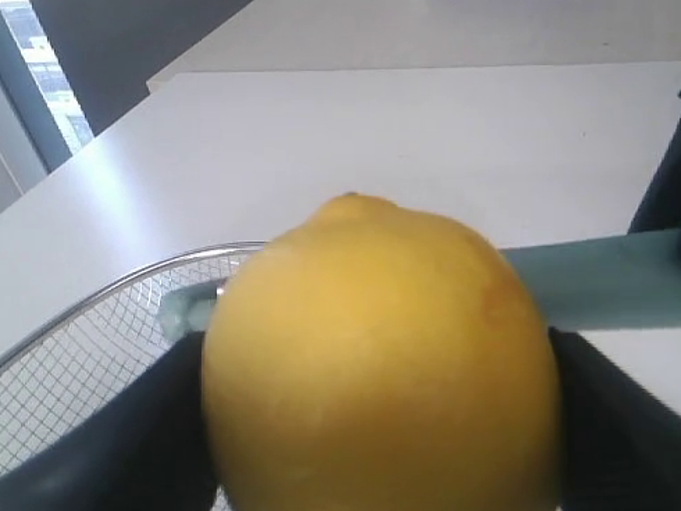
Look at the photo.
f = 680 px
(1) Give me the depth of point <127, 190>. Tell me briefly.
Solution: Roughly 604 mm.
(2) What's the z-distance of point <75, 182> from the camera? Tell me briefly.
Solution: Roughly 638 mm from the viewpoint.
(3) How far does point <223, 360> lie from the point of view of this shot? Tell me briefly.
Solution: Its depth is about 98 mm.
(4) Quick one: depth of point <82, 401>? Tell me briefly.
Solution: I'd estimate 364 mm.
